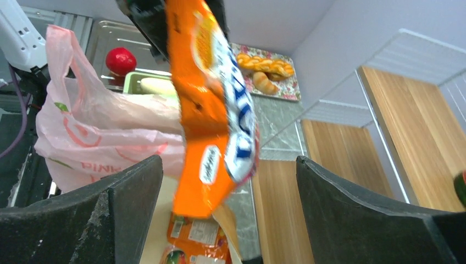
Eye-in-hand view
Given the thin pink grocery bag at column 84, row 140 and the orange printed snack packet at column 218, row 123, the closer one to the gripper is the orange printed snack packet.
